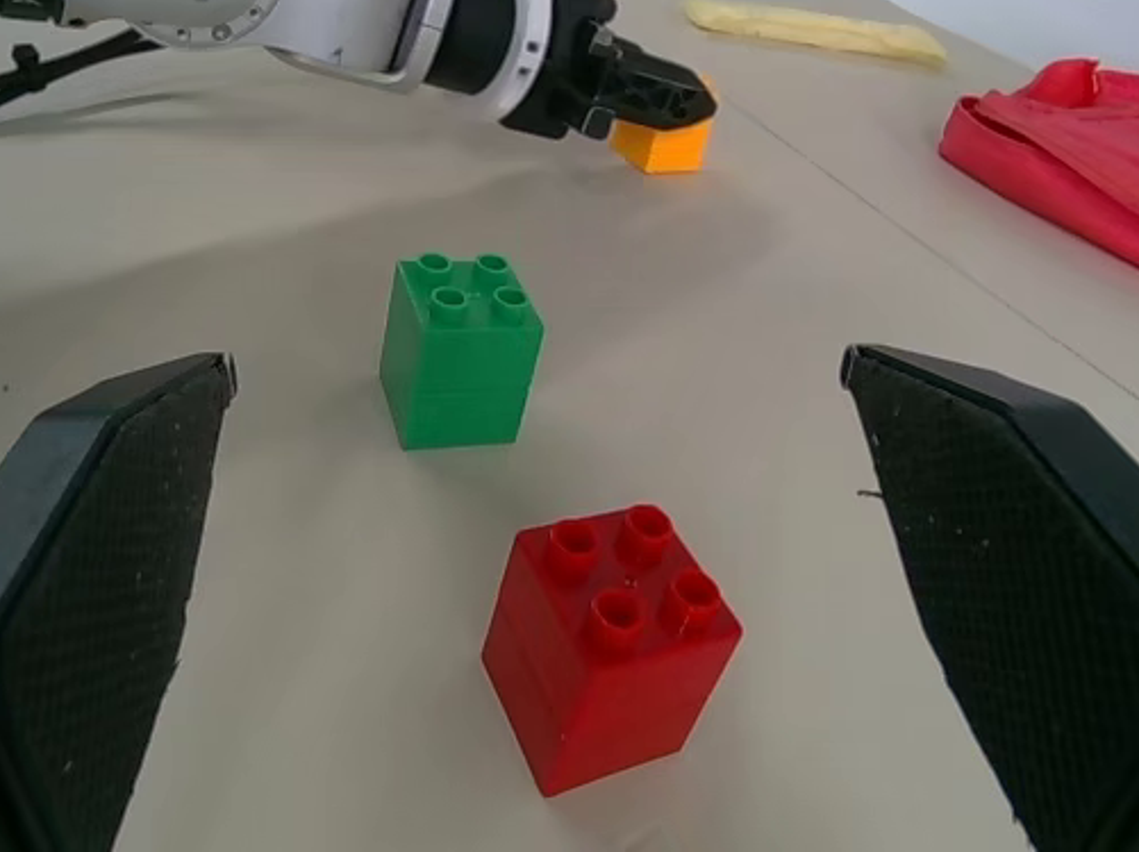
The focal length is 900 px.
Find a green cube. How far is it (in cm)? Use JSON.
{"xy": [462, 323], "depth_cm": 21.7}
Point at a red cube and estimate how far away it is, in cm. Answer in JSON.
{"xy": [614, 635], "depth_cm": 14.5}
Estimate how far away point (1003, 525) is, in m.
0.074
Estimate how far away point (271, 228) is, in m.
0.304
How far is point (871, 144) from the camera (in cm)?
50.5
